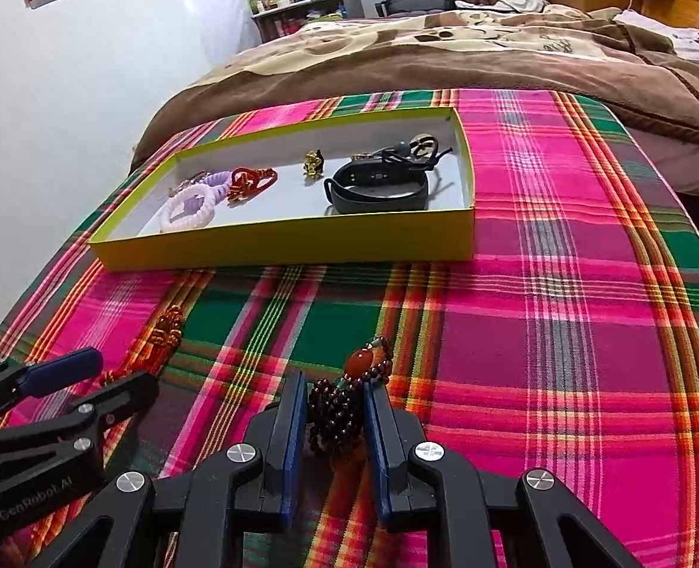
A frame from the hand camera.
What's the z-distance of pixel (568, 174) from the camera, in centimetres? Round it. Around 23 cm.
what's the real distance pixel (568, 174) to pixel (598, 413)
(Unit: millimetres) 183 mm or so.
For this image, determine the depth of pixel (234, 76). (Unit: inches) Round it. I'd estimate 32 in.
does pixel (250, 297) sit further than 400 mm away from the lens no
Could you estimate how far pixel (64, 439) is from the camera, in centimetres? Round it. Somewhere near 10 cm.
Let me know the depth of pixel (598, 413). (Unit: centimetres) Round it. Around 11 cm.
